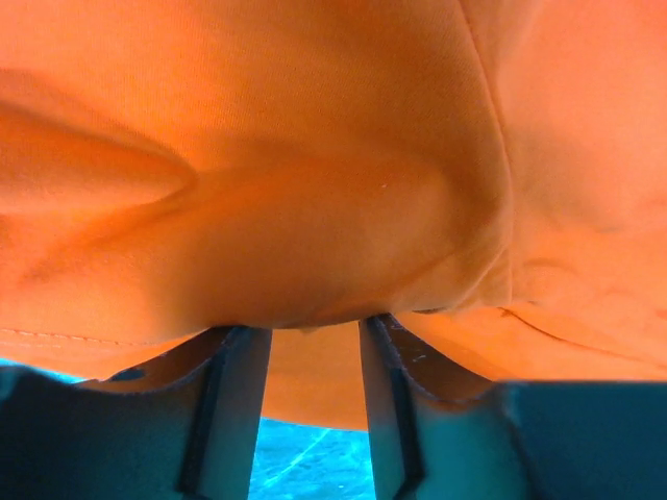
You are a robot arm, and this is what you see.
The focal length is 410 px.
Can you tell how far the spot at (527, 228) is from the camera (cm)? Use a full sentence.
The spot at (527, 228) is at a depth of 12.9 cm.

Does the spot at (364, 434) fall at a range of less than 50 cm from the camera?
Yep.

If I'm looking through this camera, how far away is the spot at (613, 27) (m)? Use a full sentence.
The spot at (613, 27) is at a depth of 0.094 m.

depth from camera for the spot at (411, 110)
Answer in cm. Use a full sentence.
The spot at (411, 110) appears at a camera distance of 10.1 cm.

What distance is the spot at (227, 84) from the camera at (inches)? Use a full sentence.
From the lens, the spot at (227, 84) is about 3.8 in away.

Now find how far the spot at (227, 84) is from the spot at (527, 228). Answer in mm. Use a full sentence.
Between the spot at (527, 228) and the spot at (227, 84), the distance is 98 mm.

